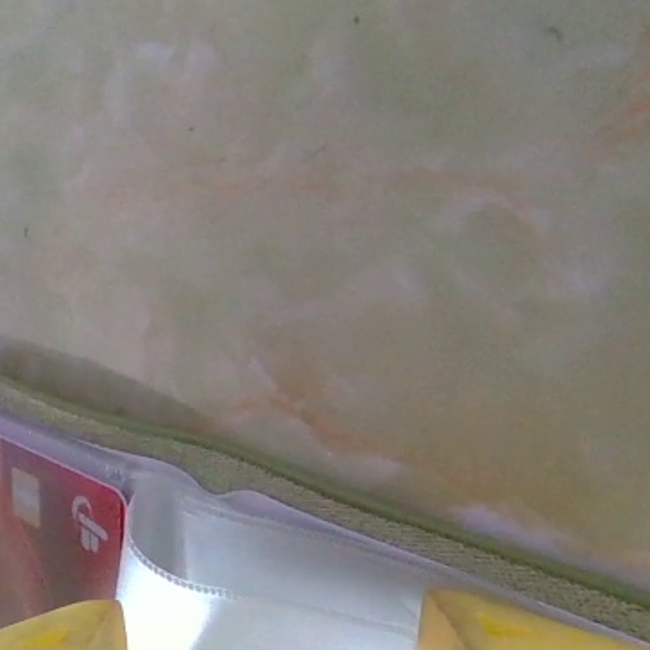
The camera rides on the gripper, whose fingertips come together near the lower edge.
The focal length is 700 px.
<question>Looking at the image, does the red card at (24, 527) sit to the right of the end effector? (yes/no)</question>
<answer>no</answer>
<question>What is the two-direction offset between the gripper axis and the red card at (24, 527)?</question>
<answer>left by 5.2 centimetres; down by 2.2 centimetres</answer>
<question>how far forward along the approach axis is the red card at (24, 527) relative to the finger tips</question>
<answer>4.9 centimetres</answer>
